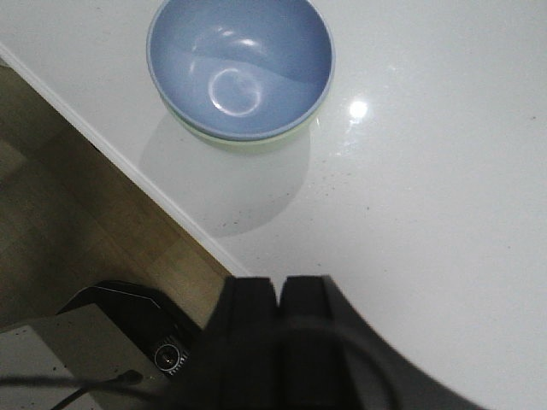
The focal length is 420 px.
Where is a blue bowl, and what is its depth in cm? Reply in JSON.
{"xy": [242, 68], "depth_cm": 36.7}
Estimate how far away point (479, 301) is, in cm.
31.5
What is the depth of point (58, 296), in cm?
106.4
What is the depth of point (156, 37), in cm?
30.3
